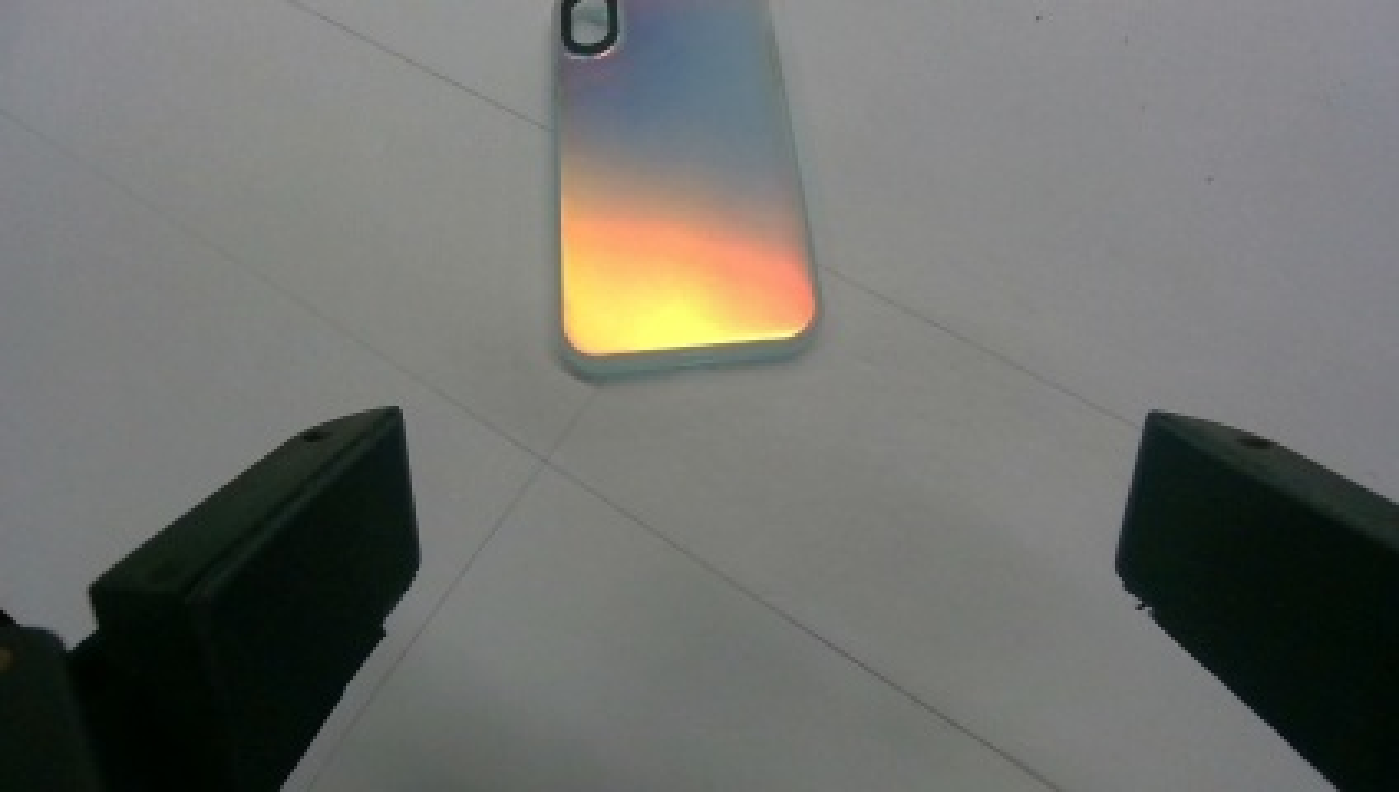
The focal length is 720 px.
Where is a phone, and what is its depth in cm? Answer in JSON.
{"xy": [687, 272], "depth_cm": 21.3}
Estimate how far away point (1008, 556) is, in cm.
18.2
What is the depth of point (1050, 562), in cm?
18.1
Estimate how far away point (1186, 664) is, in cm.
17.0
